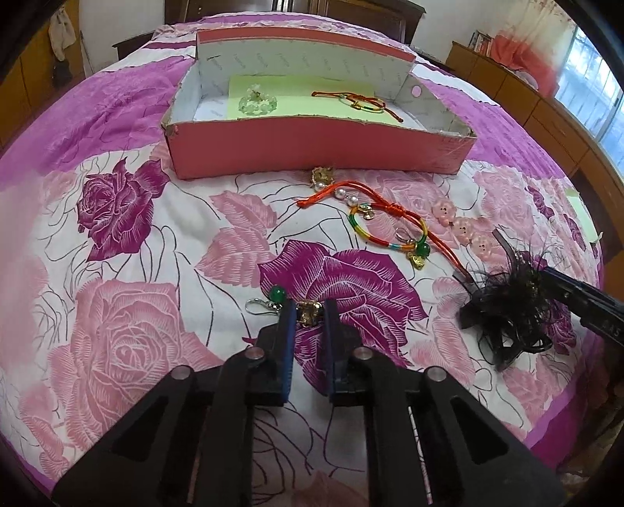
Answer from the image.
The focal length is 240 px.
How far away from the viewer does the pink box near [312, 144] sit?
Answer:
15.0 cm
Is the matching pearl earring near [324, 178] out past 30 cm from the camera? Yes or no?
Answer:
no
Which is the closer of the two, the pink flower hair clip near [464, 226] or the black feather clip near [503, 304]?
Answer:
the black feather clip
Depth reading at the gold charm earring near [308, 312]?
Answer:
11.3 cm
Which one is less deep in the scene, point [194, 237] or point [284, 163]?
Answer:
point [194, 237]
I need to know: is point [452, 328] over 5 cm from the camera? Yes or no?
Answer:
yes
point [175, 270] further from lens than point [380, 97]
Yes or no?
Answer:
no
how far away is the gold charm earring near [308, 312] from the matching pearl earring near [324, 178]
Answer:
9.8 cm
